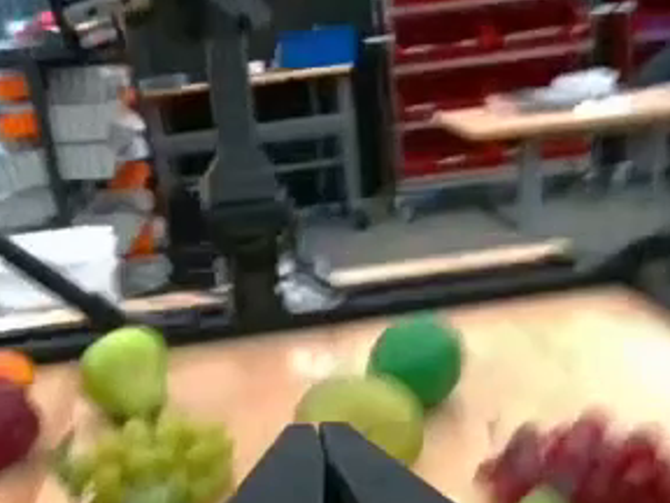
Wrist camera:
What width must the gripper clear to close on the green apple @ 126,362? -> 67 mm
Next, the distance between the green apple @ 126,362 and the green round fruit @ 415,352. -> 225 mm
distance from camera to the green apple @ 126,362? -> 602 mm
